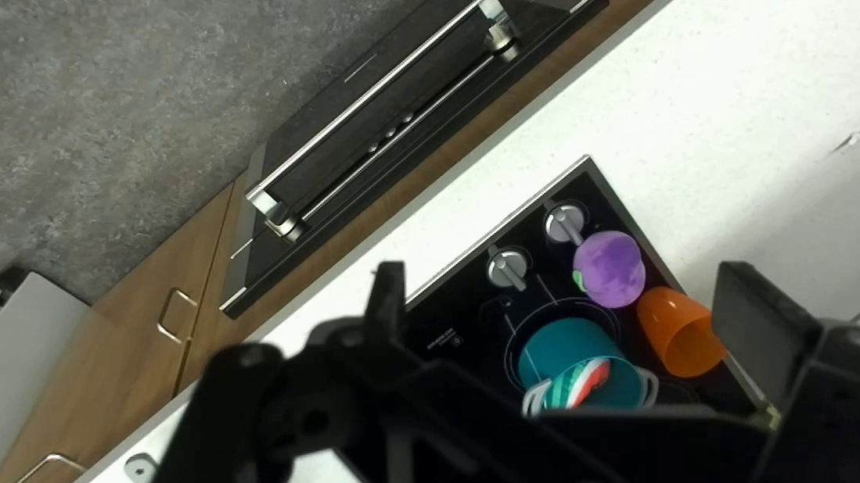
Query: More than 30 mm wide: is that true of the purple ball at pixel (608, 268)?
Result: Yes.
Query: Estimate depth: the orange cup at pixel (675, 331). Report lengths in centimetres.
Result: 56.8 cm.
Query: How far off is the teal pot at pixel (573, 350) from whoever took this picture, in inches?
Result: 22.5 in.
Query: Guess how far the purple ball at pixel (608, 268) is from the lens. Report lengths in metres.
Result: 0.542 m.
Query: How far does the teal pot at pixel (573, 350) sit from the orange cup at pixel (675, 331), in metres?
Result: 0.103 m.
